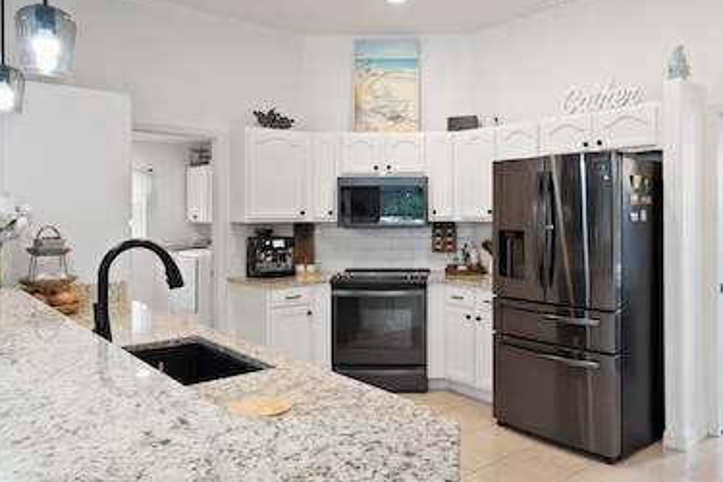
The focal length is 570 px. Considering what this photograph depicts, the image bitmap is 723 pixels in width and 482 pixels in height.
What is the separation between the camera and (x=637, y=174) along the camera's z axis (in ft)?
10.2

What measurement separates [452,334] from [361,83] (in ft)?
7.59

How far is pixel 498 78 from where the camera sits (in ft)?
15.3

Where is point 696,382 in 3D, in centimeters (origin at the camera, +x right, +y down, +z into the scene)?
(207, 88, 326)

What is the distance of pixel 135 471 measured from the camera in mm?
832

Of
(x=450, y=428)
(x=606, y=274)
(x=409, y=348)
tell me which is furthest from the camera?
(x=409, y=348)

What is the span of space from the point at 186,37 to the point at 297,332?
2.44 metres

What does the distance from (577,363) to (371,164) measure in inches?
93.9

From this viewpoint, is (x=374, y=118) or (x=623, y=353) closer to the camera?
(x=623, y=353)

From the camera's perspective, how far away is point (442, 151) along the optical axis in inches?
182

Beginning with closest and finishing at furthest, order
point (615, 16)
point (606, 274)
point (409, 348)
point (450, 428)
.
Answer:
1. point (450, 428)
2. point (606, 274)
3. point (615, 16)
4. point (409, 348)

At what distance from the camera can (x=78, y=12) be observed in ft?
13.5

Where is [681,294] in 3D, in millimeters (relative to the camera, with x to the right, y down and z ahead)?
(1916, 319, 3151)

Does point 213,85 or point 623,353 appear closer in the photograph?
point 623,353

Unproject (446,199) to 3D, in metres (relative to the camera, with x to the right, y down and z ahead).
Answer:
(0.72, -0.35, 4.60)

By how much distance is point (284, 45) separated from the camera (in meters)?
5.04

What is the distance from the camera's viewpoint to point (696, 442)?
3.22 metres

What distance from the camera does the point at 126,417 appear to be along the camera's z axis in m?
1.07

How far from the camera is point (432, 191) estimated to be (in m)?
4.67

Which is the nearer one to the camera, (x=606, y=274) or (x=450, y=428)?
(x=450, y=428)

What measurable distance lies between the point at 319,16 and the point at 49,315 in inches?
127

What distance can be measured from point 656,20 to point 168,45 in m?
3.55

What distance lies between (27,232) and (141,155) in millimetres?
4626
